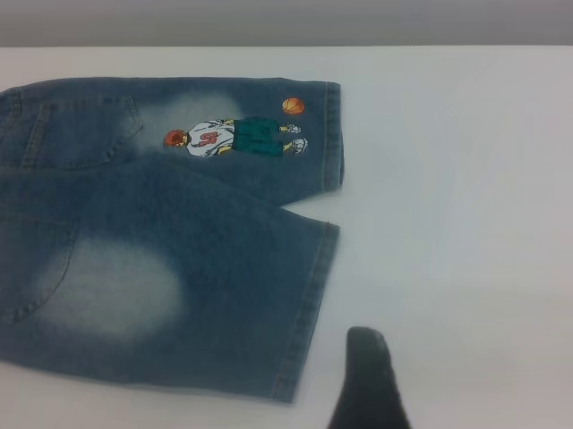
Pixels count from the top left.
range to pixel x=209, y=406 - 435 mm
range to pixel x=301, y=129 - 637 mm
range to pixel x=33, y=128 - 669 mm
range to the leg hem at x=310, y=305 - 485 mm
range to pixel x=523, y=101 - 641 mm
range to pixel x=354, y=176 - 588 mm
